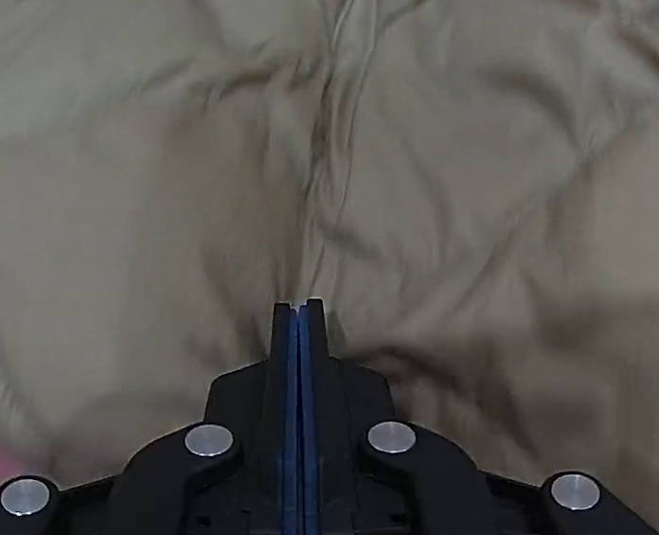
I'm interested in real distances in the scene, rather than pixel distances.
The distance of pixel 406,236 from pixel 377,471 is about 8.4 cm.
Measured from the camera, pixel 630,417 is 11.5 cm away.
Along the camera's viewing axis, pixel 597,180 is 13.3 cm out.
Seen from the camera, pixel 406,236 lies at a depth of 15.1 cm.
